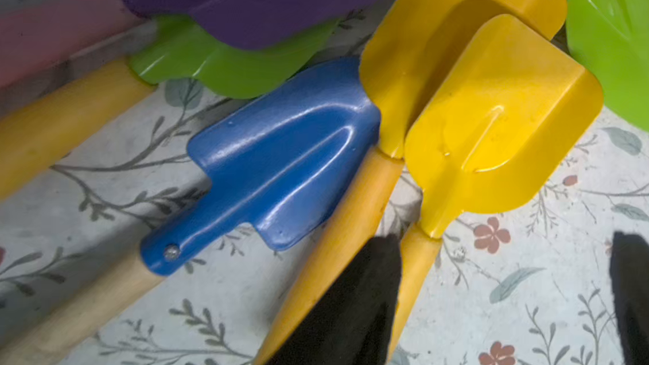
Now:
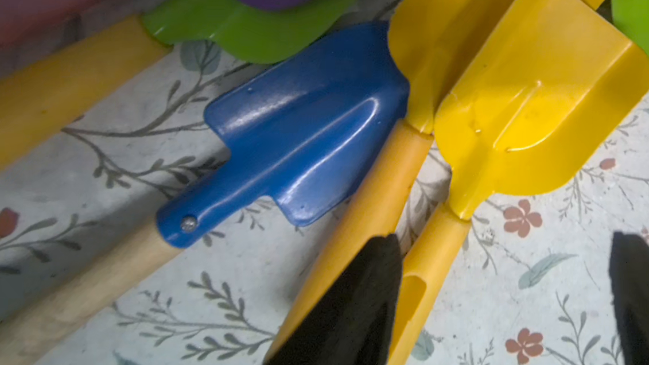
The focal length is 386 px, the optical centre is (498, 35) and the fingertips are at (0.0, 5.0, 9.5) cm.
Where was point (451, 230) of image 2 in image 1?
[422, 249]
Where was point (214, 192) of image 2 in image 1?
[196, 221]
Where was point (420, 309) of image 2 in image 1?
[394, 326]
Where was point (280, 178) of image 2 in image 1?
[260, 205]
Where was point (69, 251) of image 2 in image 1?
[53, 283]
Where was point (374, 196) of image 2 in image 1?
[349, 219]
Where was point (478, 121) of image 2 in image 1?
[447, 145]
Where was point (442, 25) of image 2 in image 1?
[410, 58]
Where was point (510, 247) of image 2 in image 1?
[480, 263]
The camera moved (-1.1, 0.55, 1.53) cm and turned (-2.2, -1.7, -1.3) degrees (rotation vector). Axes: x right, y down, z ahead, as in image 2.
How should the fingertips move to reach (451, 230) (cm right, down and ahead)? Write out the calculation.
Same point in image 1: (422, 249)
Lens distortion: small
With the camera's turn undone = (422, 249) rotated by (2.2, 1.7, 1.3) degrees = (431, 227)
Parallax in x = 431 - 451 = -20 px
Pixels from centre = 431 - 498 = -67 px
Depth = (focal length * move right - pixels from centre * move ahead) / parallax = (386 * (-1.1) - (-67) * 1.53) / (-20) = (-424.6 - (-102.51)) / (-20) = -322.09 / (-20) = 16.1 cm
Right of the camera ≈ -2.0 cm
Down from the camera ≈ 7.6 cm
Offset = (right, down, depth) - fingertips = (-2.0, 7.6, 16.1) - (0.0, 5.0, 9.5) = (-2.0, 2.6, 6.6) cm
Between the fingers? no
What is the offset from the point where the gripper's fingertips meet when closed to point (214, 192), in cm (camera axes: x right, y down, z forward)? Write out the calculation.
Same point in image 1: (196, 221)
Lens distortion: small
With the camera's turn undone = (196, 221) rotated by (2.2, 1.7, 1.3) degrees = (215, 193)
Parallax in x = 215 - 214 = 1 px, too small to triangulate
Depth by eye ≈ 14.5 cm
Right of the camera ≈ -10.7 cm
Down from the camera ≈ 5.5 cm
Offset = (right, down, depth) - fingertips = (-10.7, 5.5, 14.5) - (0.0, 5.0, 9.5) = (-10.7, 0.5, 5.0) cm
Between the fingers? no
